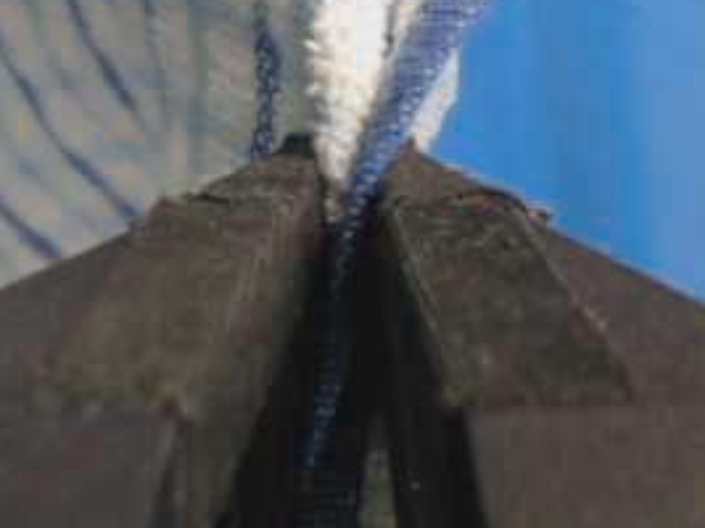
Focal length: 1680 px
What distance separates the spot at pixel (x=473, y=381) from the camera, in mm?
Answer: 98
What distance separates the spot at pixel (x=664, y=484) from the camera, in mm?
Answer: 86
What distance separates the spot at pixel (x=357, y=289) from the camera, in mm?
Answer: 148
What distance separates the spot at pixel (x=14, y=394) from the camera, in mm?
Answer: 96
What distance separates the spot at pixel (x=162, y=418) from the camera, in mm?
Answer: 92
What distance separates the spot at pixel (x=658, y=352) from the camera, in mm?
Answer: 101
